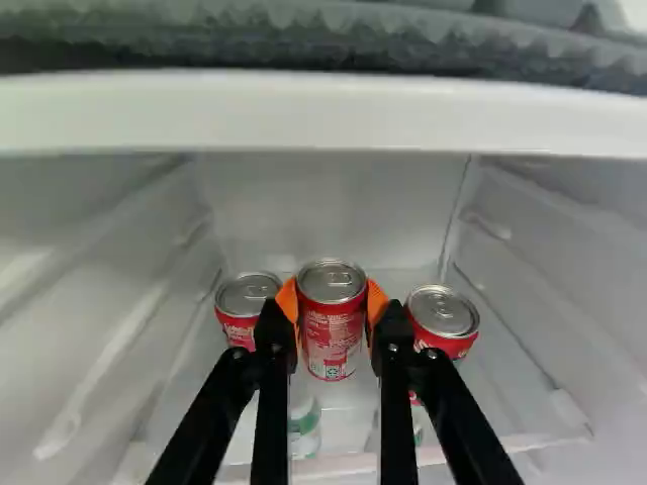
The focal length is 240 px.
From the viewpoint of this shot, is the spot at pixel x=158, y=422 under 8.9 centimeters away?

no

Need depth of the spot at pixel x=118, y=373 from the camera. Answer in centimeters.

about 17.8 centimeters

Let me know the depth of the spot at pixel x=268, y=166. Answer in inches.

about 12.8 inches

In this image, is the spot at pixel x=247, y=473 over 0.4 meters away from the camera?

no

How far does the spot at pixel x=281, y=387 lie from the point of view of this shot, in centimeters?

about 10.7 centimeters

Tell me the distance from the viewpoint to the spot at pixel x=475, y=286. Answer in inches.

about 14.0 inches

